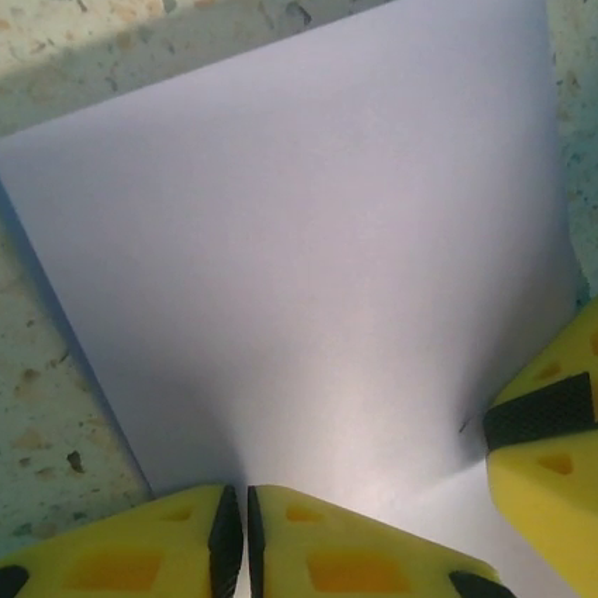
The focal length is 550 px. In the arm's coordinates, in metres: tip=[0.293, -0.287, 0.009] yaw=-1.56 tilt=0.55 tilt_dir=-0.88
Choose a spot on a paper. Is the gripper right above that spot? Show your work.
Paper: at (300, 241)
Where the gripper would land: (236, 511)
Gap right in the image ≈ 0.010 m
Gap up in the image ≈ 0.046 m
Image right, in the arm's axes = (cos(yaw), sin(yaw)) = (cos(-1.56), sin(-1.56)) = (0.011, -1.000)
Image up, in the arm's axes = (-sin(yaw), cos(yaw)) = (1.000, 0.011)
Move = gap right × image right + gap up × image up = 0.010 × (0.011, -1.000) + 0.046 × (1.000, 0.011) = (0.046, -0.009) m
Target = tip + move = (0.293, -0.287) + (0.046, -0.009) = (0.339, -0.296) m
Length of the move = √(0.046² + (-0.009)²) = 0.047 m
Lined up (within 0.02 m)? 0.047 ≥ 0.02, so no
